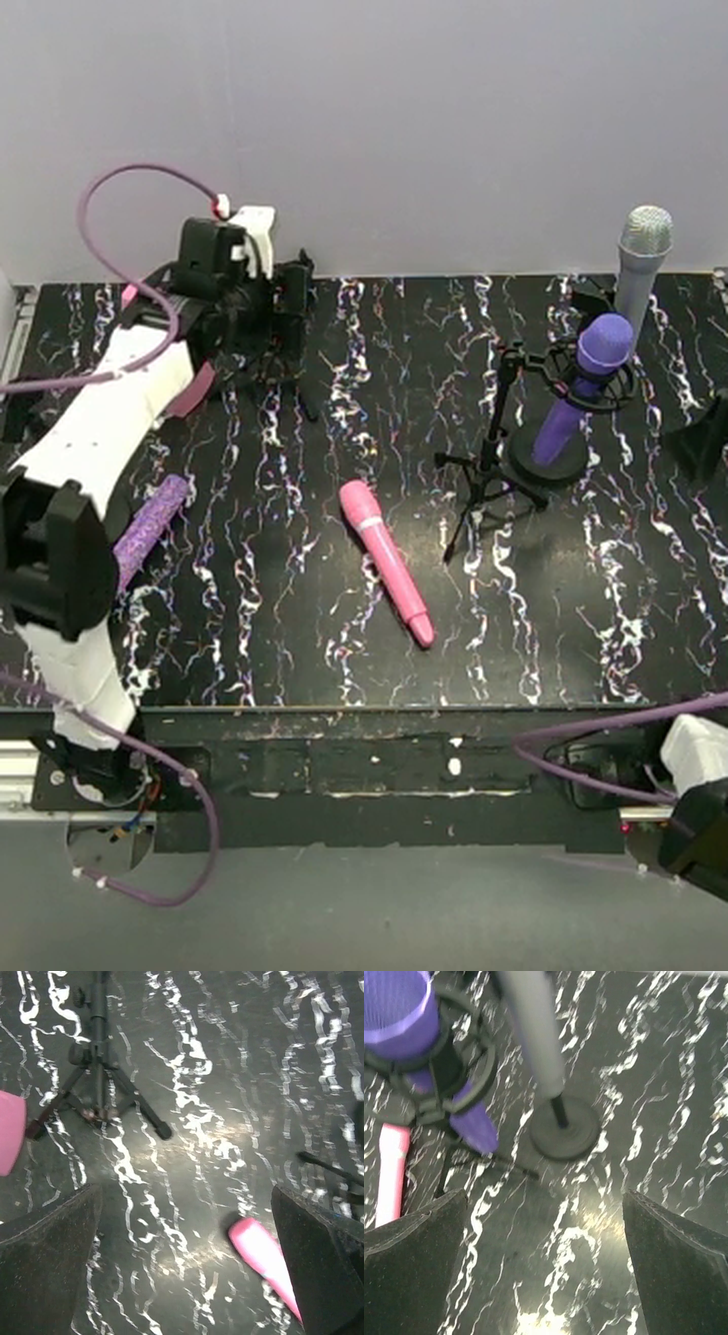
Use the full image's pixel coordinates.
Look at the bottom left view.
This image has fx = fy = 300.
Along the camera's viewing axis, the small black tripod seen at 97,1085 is 318 mm out.
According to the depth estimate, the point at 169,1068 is 387 mm from the camera.
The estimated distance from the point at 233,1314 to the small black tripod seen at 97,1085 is 328 mm.
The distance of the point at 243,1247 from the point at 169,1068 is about 243 mm.
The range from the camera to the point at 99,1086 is 318 mm.
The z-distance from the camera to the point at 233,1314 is 378 mm.
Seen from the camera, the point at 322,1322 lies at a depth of 91 mm.
